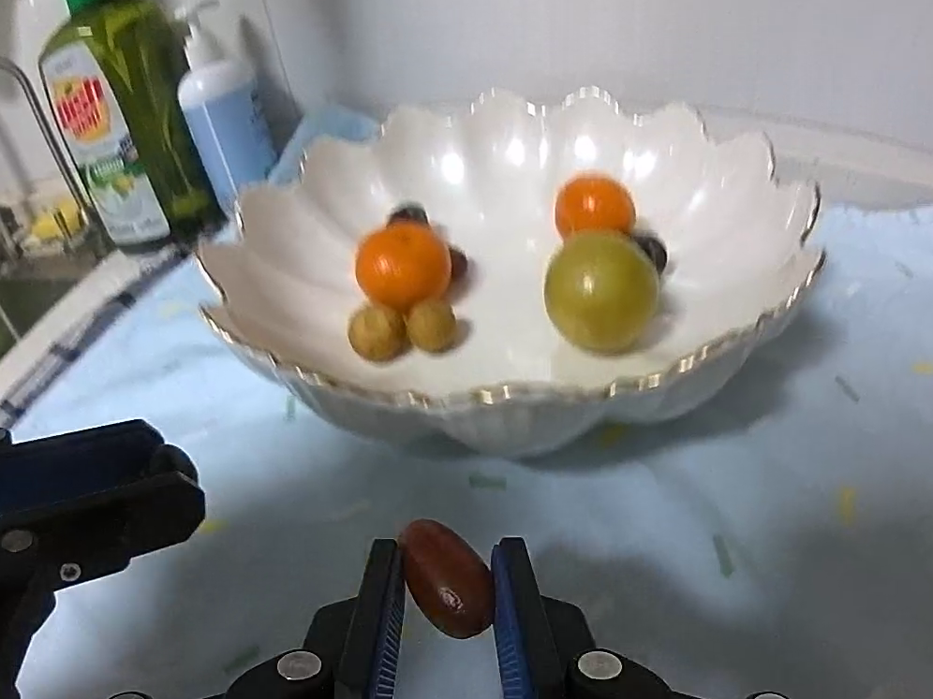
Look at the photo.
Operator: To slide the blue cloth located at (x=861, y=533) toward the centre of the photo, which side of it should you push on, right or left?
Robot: right
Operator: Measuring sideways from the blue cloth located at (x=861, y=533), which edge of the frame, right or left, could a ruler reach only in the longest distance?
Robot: left
